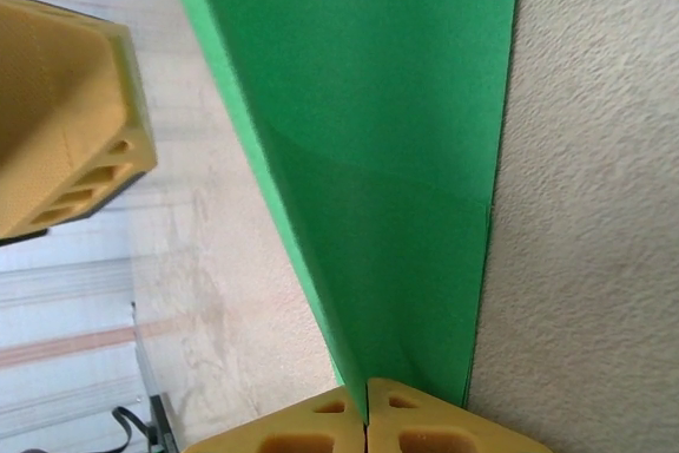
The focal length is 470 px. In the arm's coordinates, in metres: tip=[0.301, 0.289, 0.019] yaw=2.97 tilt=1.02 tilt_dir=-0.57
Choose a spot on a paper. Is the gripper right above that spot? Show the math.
Paper: pixel (381, 166)
Going straight down, the gripper lands at: (407, 389)
Offset right in the picture ≈ 0.008 m, after correcting for the viewing angle (in raw pixels, the point is left of the landing spot)
Offset up in the picture ≈ 0.046 m
Picture right, in the arm's axes = (cos(yaw), sin(yaw)) = (cos(2.97), sin(2.97)) = (-0.985, 0.171)
Picture up, in the arm's axes = (-sin(yaw), cos(yaw)) = (-0.171, -0.985)
Move = offset right * picture right + offset up * picture up = 0.008 * (-0.985, 0.171) + 0.046 * (-0.171, -0.985) = (-0.016, -0.044) m
New position = tip + move = (0.301, 0.289) + (-0.016, -0.044) = (0.285, 0.245) m
Distance to move = sqrt((-0.016)^2 + (-0.044)^2) = 0.047 m
Lined up (within 0.02 m)? 0.047 >= 0.02, so no
